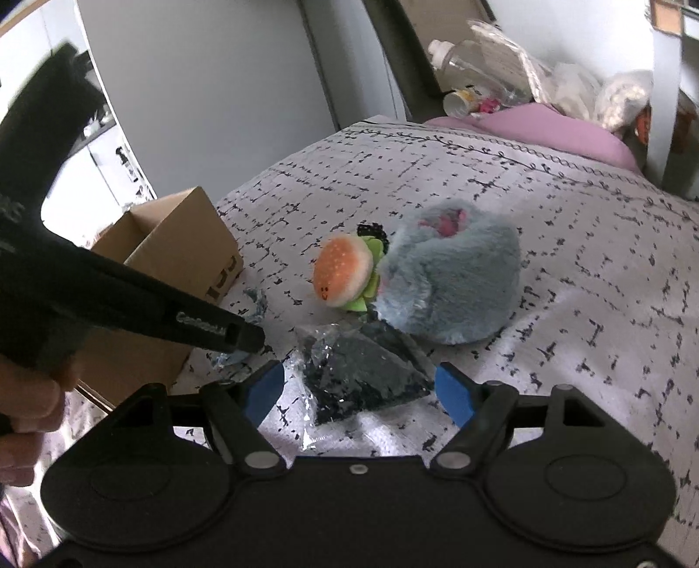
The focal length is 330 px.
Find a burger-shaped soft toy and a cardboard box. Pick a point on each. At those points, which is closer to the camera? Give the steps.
Burger-shaped soft toy: at (345, 281), depth ≈ 20.0 cm
Cardboard box: at (175, 239), depth ≈ 23.7 cm
Comparison: 20.0 < 23.7
Answer: burger-shaped soft toy
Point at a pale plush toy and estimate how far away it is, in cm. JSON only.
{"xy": [450, 269], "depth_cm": 16.5}
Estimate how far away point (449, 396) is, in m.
0.11
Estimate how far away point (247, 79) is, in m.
1.14
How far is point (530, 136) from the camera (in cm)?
39.5
